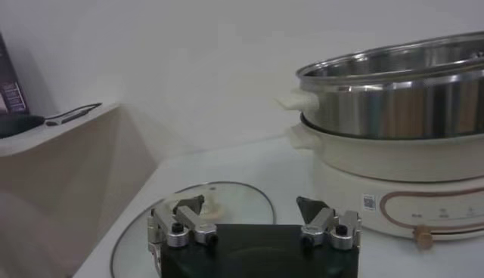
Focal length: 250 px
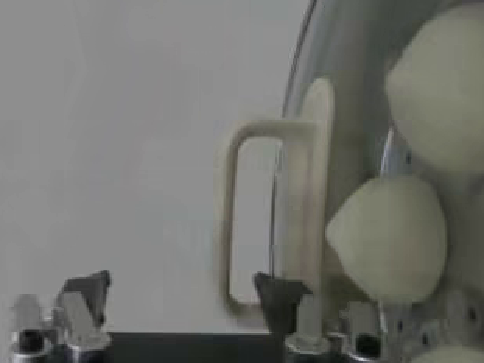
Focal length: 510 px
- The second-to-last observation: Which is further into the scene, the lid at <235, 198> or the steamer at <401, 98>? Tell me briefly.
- the lid
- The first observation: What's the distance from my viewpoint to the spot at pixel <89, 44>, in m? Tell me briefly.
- About 0.689 meters from the camera.
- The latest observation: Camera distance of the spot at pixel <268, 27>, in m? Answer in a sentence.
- The camera is 0.545 meters from the spot at pixel <268, 27>.
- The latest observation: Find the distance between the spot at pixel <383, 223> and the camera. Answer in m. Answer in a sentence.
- I'd estimate 0.293 meters.
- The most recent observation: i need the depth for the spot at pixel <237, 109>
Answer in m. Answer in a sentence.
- I'd say 0.550 meters.
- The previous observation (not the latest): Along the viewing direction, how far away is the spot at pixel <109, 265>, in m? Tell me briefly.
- Estimated at 0.406 meters.
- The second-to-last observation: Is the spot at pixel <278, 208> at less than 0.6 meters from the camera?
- Yes.
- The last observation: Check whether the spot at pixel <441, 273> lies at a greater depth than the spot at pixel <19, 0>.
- No.
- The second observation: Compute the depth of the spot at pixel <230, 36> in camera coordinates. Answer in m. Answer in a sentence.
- The depth is 0.542 meters.
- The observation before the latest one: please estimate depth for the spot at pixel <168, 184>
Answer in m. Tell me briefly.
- 0.623 meters.
